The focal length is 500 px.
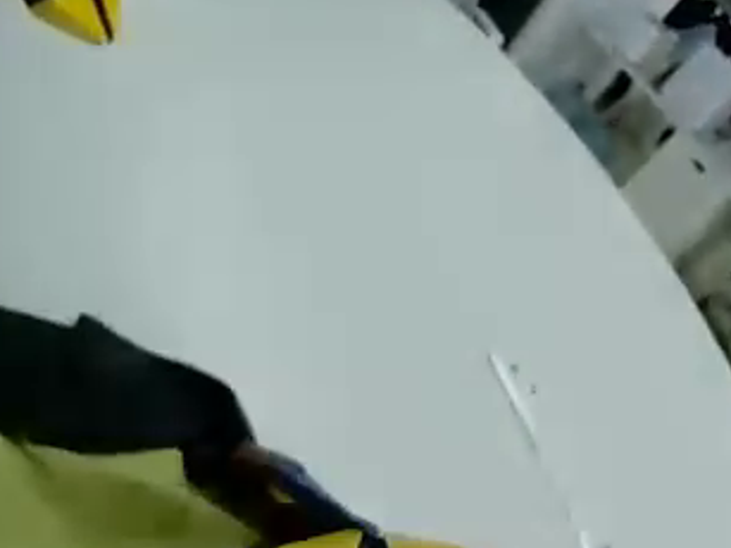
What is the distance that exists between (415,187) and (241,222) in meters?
0.254

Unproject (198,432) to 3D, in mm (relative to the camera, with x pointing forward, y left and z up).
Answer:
(345, 124, -115)

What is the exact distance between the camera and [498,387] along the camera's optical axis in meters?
0.507

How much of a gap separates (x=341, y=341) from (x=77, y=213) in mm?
282

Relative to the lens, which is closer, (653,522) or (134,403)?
(134,403)

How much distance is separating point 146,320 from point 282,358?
12.1 centimetres

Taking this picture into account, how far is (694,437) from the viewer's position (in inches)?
24.01

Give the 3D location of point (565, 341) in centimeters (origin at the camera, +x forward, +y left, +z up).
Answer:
(59.9, -25.3, -8.3)

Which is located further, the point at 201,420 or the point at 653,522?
the point at 653,522

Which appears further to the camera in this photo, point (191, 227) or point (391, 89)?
point (391, 89)

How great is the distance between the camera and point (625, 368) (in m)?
0.625

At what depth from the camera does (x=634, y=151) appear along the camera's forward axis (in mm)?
3518

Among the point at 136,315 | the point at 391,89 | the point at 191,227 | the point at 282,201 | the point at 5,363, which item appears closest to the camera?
the point at 5,363

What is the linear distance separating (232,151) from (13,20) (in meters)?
0.446

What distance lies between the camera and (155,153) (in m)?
0.506

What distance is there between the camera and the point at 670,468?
0.549 m

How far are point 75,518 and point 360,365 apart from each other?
0.278m

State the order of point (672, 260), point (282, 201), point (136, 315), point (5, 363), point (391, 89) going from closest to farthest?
point (5, 363), point (136, 315), point (282, 201), point (391, 89), point (672, 260)

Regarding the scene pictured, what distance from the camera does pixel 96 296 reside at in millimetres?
382

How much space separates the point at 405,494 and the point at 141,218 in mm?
349

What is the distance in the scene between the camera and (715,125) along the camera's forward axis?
1952 mm

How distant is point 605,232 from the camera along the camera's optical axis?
32.81 inches

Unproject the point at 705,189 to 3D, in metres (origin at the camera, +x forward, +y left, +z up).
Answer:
(1.848, -1.499, 0.405)
